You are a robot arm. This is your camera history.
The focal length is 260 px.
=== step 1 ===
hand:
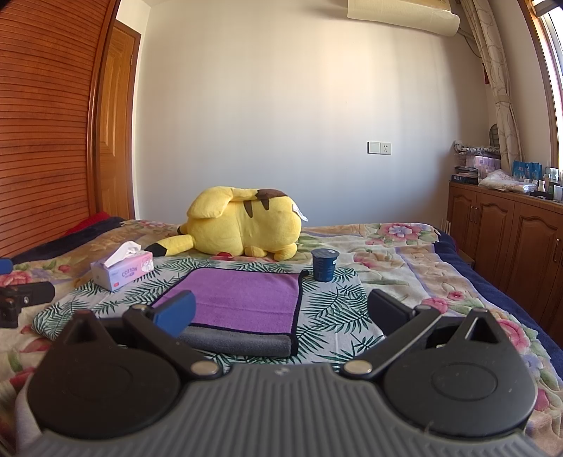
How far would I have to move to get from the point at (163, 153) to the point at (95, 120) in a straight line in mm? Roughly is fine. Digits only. 992
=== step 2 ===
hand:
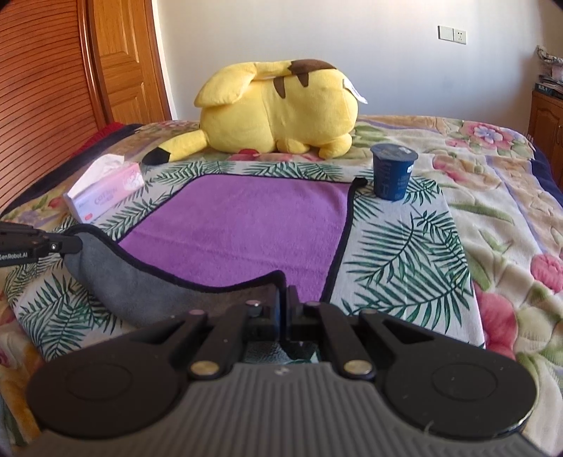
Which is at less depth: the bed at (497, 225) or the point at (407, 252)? point at (407, 252)
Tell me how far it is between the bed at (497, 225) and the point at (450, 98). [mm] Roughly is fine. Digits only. 1239
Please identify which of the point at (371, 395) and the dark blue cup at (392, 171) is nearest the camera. point at (371, 395)
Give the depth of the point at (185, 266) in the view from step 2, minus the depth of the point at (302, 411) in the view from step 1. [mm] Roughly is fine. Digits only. 221
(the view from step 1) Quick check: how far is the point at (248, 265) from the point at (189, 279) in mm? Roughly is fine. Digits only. 171
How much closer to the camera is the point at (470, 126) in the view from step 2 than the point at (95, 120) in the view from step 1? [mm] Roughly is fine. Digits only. 239
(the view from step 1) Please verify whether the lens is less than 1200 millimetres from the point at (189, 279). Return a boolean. true
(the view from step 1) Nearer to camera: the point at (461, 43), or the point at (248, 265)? point at (248, 265)
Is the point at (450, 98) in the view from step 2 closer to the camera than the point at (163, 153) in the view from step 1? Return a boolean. true
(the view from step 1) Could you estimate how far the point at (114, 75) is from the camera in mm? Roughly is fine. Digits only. 1406
